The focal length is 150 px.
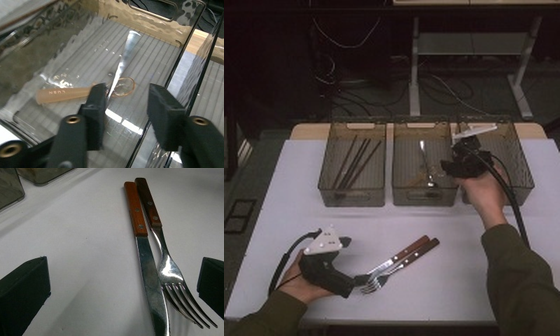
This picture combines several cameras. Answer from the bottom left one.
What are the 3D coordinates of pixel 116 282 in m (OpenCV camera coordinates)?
(0.004, 0.026, 0.131)

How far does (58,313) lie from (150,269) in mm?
83

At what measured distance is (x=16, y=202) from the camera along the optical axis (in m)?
0.17

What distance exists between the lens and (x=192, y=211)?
205 mm

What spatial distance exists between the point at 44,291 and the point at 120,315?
0.205 feet

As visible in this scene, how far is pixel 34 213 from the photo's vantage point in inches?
6.66

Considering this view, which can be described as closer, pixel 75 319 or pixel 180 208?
pixel 75 319

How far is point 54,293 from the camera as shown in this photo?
11.9 centimetres

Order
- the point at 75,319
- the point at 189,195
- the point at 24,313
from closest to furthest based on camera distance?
the point at 24,313 → the point at 75,319 → the point at 189,195

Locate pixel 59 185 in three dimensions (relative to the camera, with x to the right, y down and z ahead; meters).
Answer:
(-0.071, -0.092, 0.206)

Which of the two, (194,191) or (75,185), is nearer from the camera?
(75,185)

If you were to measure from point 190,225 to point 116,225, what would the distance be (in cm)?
9.3

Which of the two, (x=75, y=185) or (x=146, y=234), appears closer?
(x=146, y=234)

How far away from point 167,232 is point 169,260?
0.04m

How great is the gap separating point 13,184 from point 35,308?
0.493ft

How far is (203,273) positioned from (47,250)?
0.412 ft

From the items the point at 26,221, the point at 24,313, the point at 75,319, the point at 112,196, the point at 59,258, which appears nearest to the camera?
the point at 24,313

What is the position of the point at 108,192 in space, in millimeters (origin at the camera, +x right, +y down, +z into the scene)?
(-5, -81, 208)

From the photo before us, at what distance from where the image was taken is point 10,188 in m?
0.16

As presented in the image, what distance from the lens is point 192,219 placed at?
7.69 inches

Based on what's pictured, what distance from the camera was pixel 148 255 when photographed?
144 mm

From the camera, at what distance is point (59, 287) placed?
123 mm

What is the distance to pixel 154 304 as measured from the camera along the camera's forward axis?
0.12 meters
